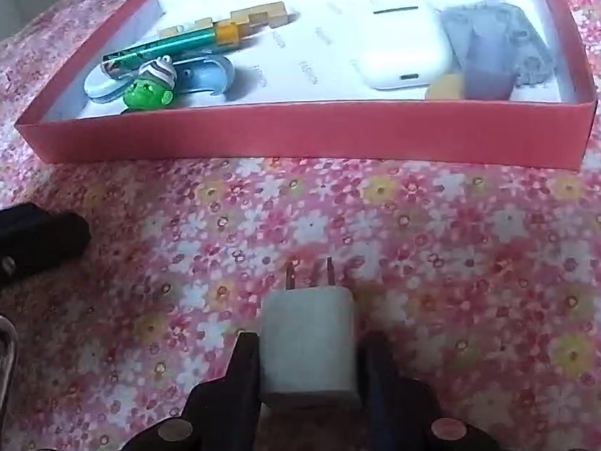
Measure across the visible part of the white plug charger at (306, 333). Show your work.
Physical size ≈ 2.4 cm
Opposite edges: (260, 335), (355, 331)
Size in pixels = √((355 − 260)² + (335 − 331)²) = 95 px
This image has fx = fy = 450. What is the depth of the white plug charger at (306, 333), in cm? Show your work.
Distance = focal length × physical size / size in pixels = 450 × 2.4 / 95 = 11.4 cm
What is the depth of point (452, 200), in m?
0.150
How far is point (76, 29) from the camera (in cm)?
36.9
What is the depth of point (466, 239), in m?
0.140
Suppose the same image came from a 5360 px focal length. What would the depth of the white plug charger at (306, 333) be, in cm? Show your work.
Distance = focal length × physical size / size in pixels = 5360 × 2.4 / 95 = 135.4 cm
